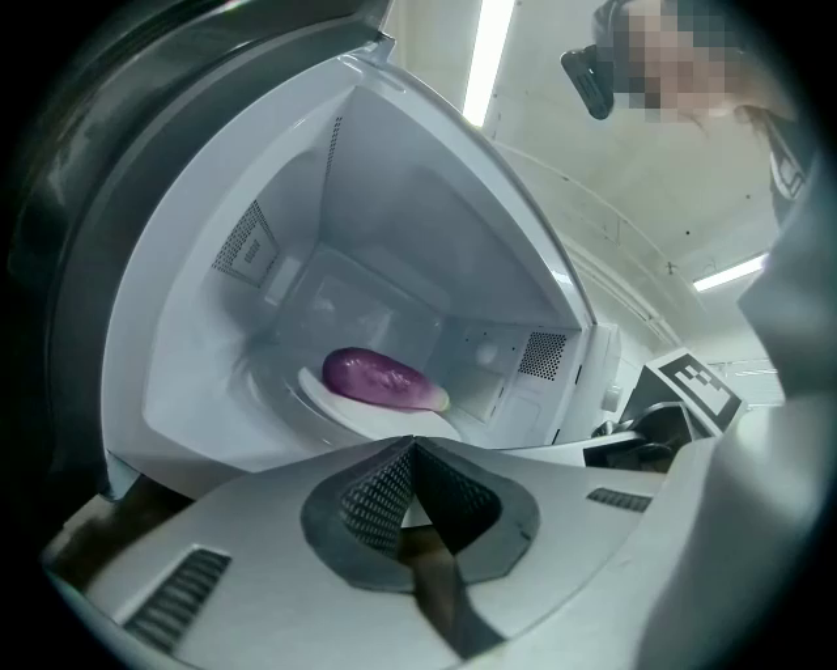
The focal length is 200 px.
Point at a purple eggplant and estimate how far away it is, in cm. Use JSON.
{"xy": [356, 373], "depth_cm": 15.2}
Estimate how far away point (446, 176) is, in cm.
9.7
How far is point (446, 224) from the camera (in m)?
0.14
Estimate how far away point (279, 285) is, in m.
0.23
